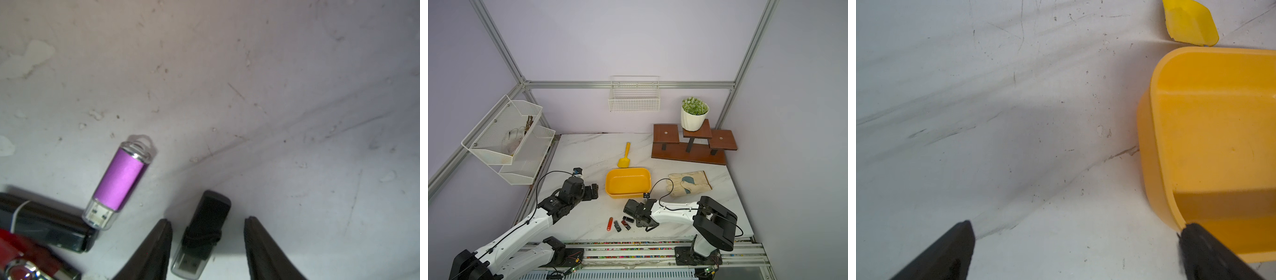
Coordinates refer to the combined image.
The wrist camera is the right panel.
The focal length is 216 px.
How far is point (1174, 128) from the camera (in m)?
0.243
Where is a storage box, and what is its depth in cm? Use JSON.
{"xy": [1243, 136], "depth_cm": 25.3}
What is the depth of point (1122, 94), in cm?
25.2
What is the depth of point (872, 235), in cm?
18.0
